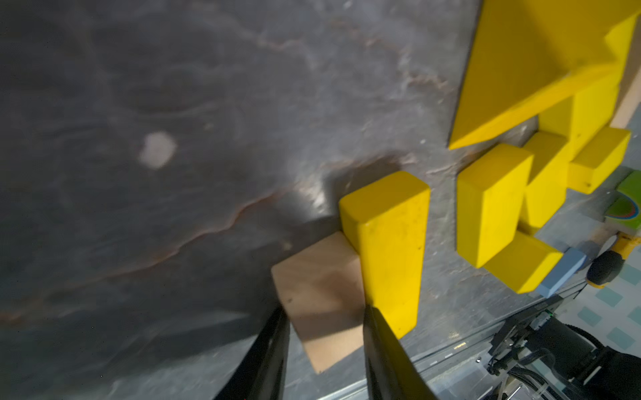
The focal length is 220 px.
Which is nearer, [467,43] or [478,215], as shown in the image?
[467,43]

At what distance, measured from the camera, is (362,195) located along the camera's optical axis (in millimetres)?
78

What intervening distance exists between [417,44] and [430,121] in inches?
0.97

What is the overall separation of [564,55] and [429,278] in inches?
4.42

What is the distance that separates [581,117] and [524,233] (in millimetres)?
69

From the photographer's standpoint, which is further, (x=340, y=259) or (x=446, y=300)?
(x=446, y=300)

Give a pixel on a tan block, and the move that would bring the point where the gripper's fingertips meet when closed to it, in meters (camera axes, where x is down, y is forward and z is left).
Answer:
[319,297], offset (-0.017, -0.017, 0.001)

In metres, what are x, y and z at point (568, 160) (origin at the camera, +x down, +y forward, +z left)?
(-0.016, 0.115, -0.126)

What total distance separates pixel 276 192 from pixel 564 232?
307mm

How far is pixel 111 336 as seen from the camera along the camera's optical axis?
0.063 metres

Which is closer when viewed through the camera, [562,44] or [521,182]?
[562,44]

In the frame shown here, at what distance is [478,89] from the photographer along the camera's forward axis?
7.6cm

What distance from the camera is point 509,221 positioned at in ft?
0.380

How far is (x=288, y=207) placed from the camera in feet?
0.227

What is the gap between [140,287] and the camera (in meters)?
0.060

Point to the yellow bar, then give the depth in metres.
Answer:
(388, 249), 0.079 metres

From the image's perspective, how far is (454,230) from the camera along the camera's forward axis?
0.123 m

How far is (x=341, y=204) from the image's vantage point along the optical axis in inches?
3.03

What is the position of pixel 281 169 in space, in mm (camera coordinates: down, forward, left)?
(-7, 63, 12)
